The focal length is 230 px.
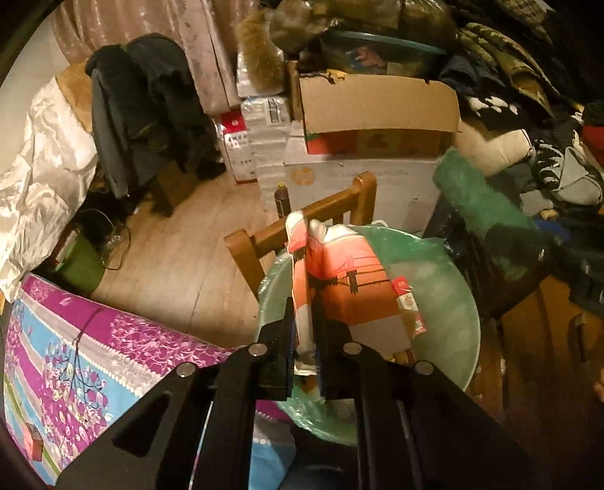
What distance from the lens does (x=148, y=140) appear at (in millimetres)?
762

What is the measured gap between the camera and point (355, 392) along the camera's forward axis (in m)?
0.063

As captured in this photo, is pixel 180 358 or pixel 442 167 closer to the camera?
pixel 442 167

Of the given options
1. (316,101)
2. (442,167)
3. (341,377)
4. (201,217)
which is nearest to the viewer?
(341,377)

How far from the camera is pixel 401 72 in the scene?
372 mm

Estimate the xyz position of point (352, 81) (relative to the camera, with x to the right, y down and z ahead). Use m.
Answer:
(0.103, -0.362, 0.394)

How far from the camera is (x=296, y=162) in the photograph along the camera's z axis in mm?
594

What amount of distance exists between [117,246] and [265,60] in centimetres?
127.1

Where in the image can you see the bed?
(76, 339)

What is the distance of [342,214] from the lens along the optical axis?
1.310 feet

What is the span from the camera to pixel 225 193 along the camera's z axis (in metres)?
1.253

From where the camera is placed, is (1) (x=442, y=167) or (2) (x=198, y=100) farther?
(2) (x=198, y=100)

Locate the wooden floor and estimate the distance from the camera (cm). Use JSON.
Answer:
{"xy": [170, 245], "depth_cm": 104.8}

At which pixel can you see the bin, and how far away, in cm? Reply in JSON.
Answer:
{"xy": [446, 301], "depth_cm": 25.6}

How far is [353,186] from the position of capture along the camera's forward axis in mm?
364

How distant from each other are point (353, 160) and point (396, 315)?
54.5 cm

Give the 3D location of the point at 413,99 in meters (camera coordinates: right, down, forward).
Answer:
(0.246, -0.338, 0.396)

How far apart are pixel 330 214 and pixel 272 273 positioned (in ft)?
0.474

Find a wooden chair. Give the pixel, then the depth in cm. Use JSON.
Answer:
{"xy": [324, 210], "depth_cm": 34.6}

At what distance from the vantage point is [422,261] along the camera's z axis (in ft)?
0.915

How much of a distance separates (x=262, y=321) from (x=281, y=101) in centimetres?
75.8
